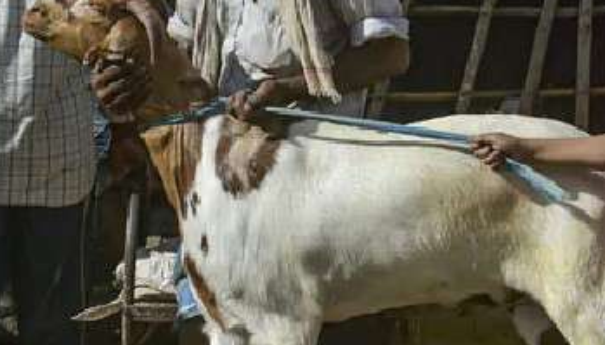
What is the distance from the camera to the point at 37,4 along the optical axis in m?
4.81

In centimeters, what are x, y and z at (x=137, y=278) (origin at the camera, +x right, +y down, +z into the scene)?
(-56, 36, 577)

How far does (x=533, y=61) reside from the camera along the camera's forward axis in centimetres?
724

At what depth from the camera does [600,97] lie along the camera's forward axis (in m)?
7.56

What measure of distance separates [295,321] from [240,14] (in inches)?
35.8

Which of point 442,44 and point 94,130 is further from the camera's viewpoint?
point 442,44

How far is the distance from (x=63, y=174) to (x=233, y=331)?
124 centimetres

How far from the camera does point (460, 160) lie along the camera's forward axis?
14.9 feet

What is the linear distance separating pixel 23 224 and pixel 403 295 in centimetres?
166

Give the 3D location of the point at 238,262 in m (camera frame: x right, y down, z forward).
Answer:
(-0.17, 0.24, 4.60)

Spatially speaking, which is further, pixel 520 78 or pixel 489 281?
pixel 520 78

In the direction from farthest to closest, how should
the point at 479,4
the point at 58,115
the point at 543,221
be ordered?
the point at 479,4 → the point at 58,115 → the point at 543,221

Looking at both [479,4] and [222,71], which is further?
[479,4]

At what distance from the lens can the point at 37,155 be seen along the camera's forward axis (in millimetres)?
5601

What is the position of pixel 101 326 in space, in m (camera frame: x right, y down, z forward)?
(-0.83, 0.63, 7.03)

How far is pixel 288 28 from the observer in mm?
4667

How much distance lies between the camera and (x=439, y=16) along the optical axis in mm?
7422

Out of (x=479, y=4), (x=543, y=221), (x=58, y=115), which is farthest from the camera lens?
(x=479, y=4)

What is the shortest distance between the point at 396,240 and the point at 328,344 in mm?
1187

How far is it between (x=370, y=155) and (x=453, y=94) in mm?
2761

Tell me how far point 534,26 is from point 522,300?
299 centimetres

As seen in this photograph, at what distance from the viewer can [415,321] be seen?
5.82 m

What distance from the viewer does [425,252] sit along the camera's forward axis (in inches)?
179
